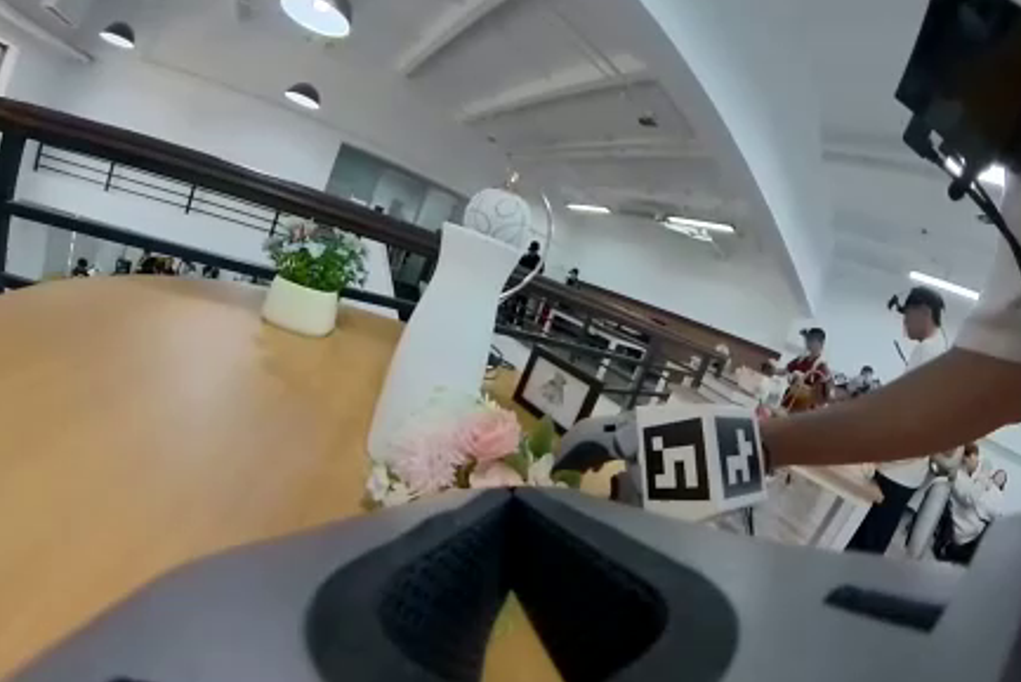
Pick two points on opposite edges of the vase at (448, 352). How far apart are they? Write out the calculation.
Real span ≈ 7.8 cm
Opposite edges: (402, 336), (484, 365)
Span in pixels = sqrt((484 - 402)^2 + (365 - 336)^2) = 87 px
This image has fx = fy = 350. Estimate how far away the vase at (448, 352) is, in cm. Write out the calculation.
Distance from the camera = focal length * real span / span in pixels = 350 * 7.8 / 87 = 31.4 cm
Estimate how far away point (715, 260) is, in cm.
523.3
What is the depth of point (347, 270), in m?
0.554
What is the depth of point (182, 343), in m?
0.346
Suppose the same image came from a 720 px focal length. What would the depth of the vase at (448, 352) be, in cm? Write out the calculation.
Distance from the camera = focal length * real span / span in pixels = 720 * 7.8 / 87 = 64.6 cm
